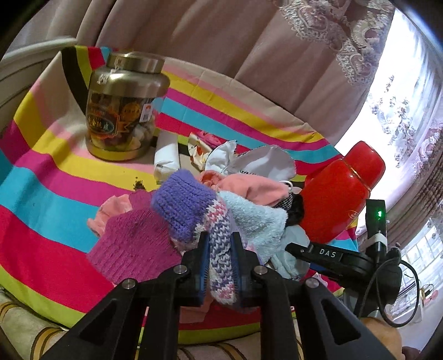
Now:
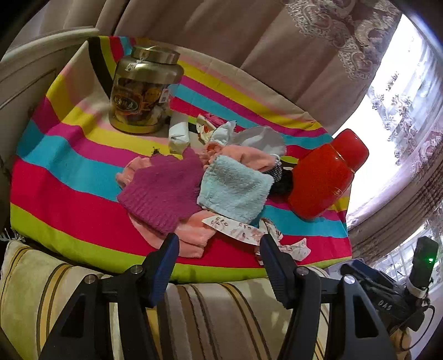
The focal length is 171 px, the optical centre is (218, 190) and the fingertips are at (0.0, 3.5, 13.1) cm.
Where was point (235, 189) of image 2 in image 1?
[241, 233]
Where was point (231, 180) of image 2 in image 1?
[237, 223]
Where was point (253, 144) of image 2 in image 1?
[257, 168]
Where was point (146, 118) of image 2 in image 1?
[126, 142]
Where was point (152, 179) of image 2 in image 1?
[130, 230]
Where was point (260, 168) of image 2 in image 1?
[271, 202]
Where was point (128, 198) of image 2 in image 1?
[101, 259]
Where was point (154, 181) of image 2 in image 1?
[133, 233]
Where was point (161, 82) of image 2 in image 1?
[141, 96]
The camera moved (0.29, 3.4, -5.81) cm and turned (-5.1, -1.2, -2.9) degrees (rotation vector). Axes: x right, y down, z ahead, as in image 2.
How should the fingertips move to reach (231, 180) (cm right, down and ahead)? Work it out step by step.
In image 1: (237, 223)
Lens distortion: small
With the camera's turn undone = (237, 223) rotated by (5.1, 1.2, 2.9) degrees = (239, 208)
Shift in y = 208 - 180 = 28 px
Pixels from centre = 208 - 190 = 18 px
Depth = (focal length × move down - pixels from centre × move ahead) / shift = (171 × 3.4 - 18 × (-5.81)) / 28 = (581.4 - (-104.58)) / 28 = 685.98 / 28 = 24.5 cm
Right of the camera = (x - centre x) × depth / focal length = (231 - 218) × 24.5 / 171 = 1.9 cm
Down from the camera = (y - centre y) × depth / focal length = (180 - 190) × 24.5 / 171 = -1.4 cm
From the fingertips = (right, down, depth) - fingertips = (1.9, -1.4, 24.5) - (0.0, 3.5, 13.1) = (1.9, -4.9, 11.4) cm
Is that point where the fingertips would close? no
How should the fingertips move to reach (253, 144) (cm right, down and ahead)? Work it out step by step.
In image 1: (257, 168)
Lens distortion: small
With the camera's turn undone = (257, 168) rotated by (5.1, 1.2, 2.9) degrees = (263, 154)
Shift in x = 263 - 253 = 10 px
Pixels from centre = 263 - 218 = 45 px
Depth = (focal length × move right - pixels from centre × move ahead) / shift = (171 × 0.29 - 45 × (-5.81)) / 10 = (49.59 - (-261.45)) / 10 = 311.04 / 10 = 31.1 cm
Right of the camera ≈ 6.5 cm
Down from the camera ≈ -8.7 cm
From the fingertips = (right, down, depth) - fingertips = (6.5, -8.7, 31.1) - (0.0, 3.5, 13.1) = (6.5, -12.2, 18.0) cm
Is that point where the fingertips would close? no
